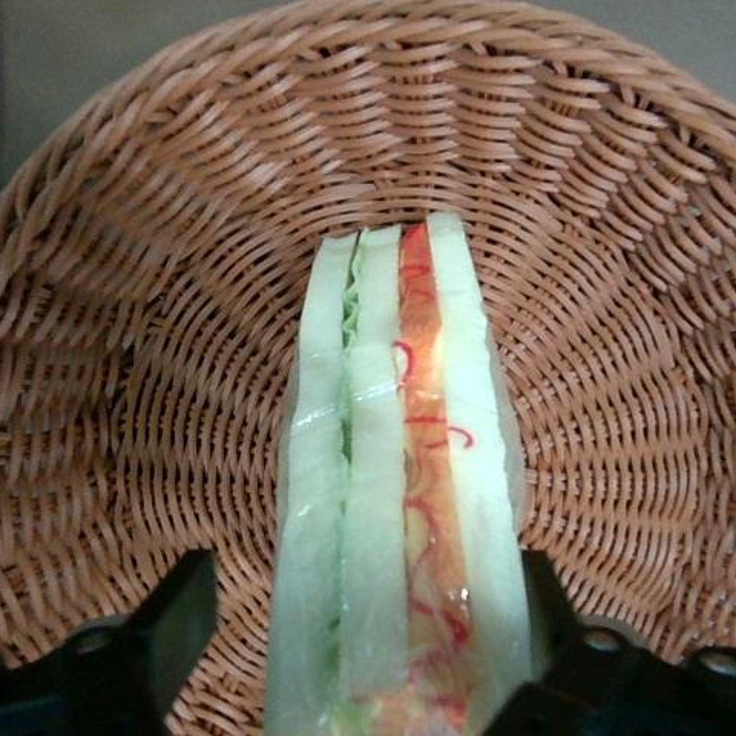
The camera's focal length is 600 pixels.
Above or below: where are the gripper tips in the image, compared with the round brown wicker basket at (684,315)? below
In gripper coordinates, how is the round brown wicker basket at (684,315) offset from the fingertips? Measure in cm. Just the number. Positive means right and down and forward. [10.8, -6.5, 5.7]
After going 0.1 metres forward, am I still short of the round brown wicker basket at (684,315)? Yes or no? no
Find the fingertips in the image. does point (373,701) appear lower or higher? lower
